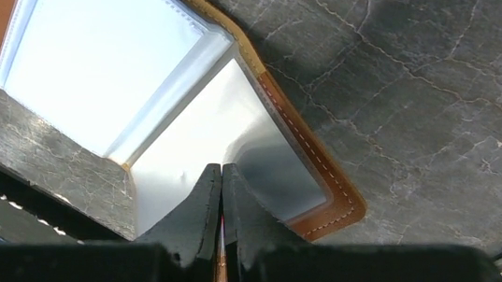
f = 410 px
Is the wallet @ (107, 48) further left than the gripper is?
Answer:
yes
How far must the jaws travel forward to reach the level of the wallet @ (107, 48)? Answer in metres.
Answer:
0.041 m
